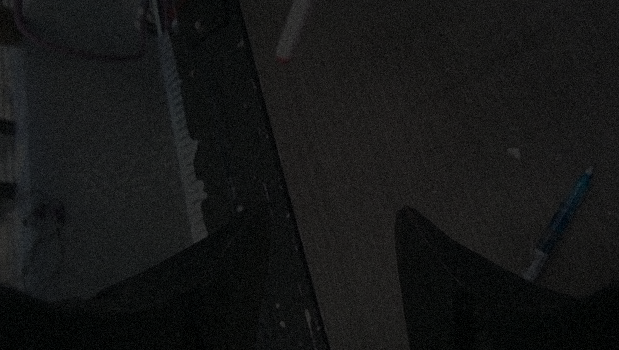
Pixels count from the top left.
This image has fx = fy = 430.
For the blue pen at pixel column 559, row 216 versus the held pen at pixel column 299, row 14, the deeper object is the blue pen.
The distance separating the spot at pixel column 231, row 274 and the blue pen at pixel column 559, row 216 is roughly 24 cm.
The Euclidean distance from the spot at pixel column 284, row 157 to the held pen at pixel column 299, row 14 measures 22 cm.
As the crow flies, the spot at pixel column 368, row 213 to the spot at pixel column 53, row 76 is 60 cm.
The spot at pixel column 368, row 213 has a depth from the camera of 35 cm.
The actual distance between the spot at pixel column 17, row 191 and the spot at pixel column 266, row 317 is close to 54 cm.
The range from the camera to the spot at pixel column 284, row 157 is 41 cm.
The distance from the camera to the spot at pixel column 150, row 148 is 52 cm.
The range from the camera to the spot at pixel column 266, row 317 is 39 cm.
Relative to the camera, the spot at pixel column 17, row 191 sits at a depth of 71 cm.
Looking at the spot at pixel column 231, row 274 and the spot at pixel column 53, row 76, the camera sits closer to the spot at pixel column 231, row 274.
